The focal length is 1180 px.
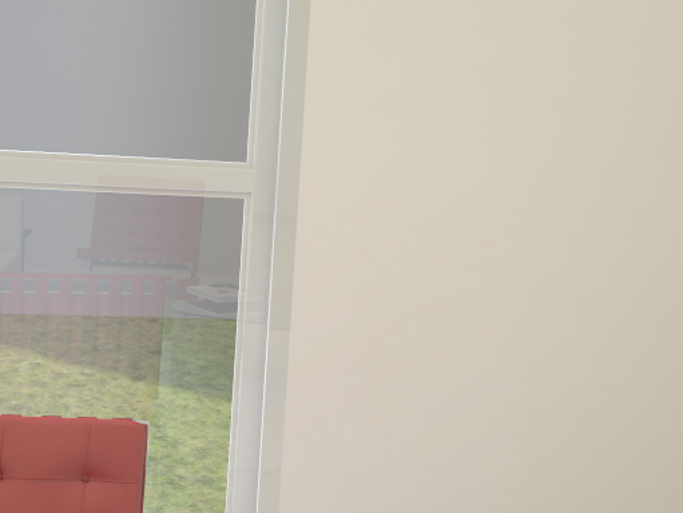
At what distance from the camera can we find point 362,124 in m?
3.23

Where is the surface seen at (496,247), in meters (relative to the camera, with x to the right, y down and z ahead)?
(0.44, -0.02, 3.32)

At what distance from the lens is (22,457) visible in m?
2.41

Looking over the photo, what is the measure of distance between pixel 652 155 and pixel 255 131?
1130 mm

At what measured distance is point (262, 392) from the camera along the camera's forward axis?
3.36 meters

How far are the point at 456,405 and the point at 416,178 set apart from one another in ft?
2.14

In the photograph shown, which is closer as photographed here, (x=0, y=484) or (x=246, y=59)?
(x=0, y=484)

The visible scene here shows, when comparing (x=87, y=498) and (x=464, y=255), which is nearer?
(x=87, y=498)

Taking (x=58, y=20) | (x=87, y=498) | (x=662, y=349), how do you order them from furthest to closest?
(x=662, y=349) > (x=58, y=20) > (x=87, y=498)

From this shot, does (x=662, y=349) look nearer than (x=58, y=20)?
No

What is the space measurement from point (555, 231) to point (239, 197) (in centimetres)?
89

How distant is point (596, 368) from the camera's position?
134 inches

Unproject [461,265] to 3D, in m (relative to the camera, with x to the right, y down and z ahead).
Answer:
(0.34, 0.02, 3.31)

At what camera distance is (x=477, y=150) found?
3.27 meters

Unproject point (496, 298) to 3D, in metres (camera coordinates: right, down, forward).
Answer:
(0.44, 0.12, 3.34)

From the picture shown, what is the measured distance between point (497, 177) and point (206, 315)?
0.89m

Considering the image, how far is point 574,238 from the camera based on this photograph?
334 centimetres

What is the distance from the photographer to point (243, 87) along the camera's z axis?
3.24m

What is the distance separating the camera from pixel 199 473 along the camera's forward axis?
339 centimetres

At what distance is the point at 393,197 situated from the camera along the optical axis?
10.7 ft

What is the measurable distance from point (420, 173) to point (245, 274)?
56 cm

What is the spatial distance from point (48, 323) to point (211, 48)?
2.79 feet

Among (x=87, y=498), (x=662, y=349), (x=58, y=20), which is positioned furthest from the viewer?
(x=662, y=349)
